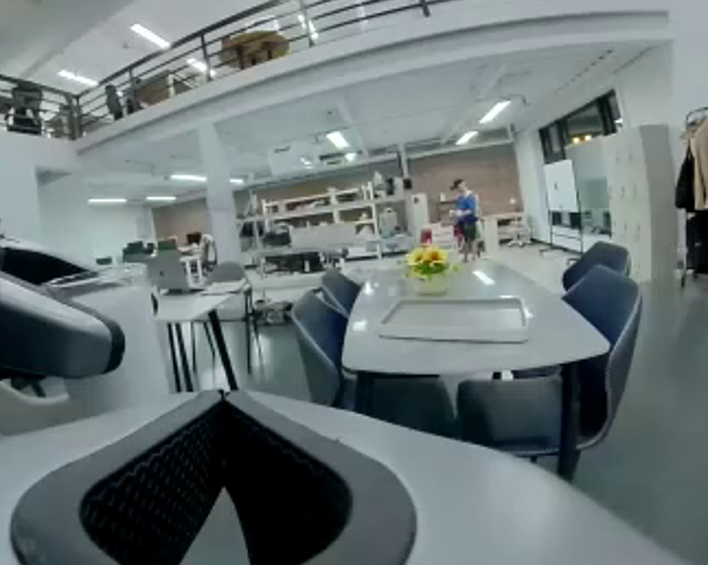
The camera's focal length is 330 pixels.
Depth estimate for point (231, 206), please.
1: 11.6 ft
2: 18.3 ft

1

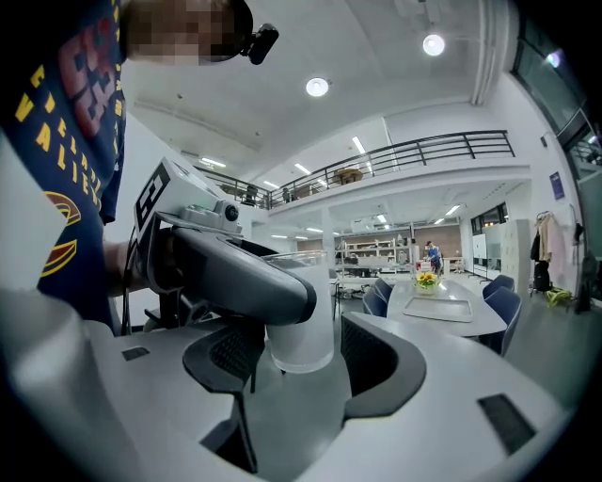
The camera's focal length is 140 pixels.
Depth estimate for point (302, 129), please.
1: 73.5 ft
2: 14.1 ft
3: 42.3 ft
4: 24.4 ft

2

